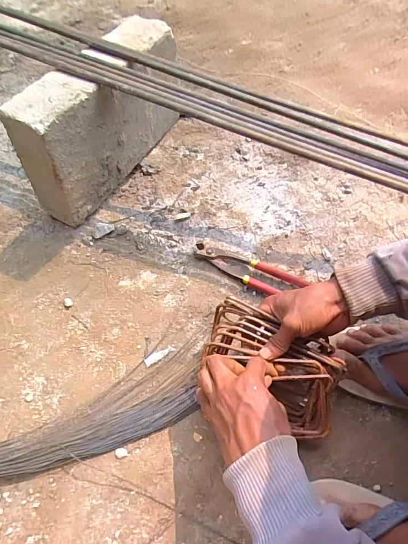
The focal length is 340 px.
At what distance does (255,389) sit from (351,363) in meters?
0.203

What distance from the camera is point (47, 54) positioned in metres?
0.496

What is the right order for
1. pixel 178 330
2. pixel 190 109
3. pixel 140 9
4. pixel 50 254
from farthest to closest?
pixel 140 9, pixel 50 254, pixel 178 330, pixel 190 109

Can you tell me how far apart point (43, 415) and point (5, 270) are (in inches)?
9.89

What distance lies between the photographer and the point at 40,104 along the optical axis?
445 mm

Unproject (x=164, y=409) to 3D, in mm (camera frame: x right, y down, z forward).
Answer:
(-53, 184, 450)

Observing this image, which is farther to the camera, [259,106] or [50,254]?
[50,254]

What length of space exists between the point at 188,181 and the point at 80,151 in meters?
0.228

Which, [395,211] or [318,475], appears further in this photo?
[395,211]

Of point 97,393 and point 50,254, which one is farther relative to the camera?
point 50,254

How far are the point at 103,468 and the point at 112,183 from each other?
0.465 metres

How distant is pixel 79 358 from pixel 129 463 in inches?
6.31

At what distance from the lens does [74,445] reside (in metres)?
0.415

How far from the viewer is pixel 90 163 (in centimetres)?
54.1

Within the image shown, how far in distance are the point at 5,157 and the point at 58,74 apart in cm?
29.3

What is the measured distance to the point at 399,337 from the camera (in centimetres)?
48.6

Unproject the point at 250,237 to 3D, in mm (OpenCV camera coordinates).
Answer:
(83, -61, 601)

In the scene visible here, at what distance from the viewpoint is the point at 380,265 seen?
1.240 feet

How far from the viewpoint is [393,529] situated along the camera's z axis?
0.353 m

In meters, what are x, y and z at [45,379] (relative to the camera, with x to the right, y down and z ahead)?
(-0.223, 0.152, 0.471)

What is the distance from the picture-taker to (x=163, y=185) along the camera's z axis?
0.667m

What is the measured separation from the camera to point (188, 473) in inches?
16.36

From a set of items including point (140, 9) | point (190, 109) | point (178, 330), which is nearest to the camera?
point (190, 109)
